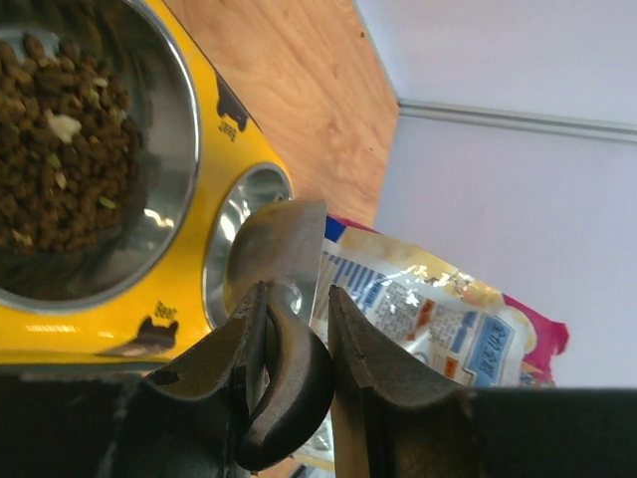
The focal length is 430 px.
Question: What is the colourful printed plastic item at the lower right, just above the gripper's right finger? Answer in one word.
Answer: bag

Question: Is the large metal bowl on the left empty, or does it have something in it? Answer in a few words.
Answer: it has something in it

Question: Given the kibble @ (14, 139) and pixel (294, 428), return the one closer to the camera.
Answer: pixel (294, 428)

Question: Say the depth of pixel (141, 284). (Unit: millimeters)
Answer: 221 mm

Question: Need to know the nearer one: pixel (458, 63) or the scoop @ (278, 239).
Answer: the scoop @ (278, 239)

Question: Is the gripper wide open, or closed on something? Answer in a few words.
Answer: closed on something

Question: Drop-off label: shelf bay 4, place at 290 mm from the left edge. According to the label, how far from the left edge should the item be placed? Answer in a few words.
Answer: 290 mm

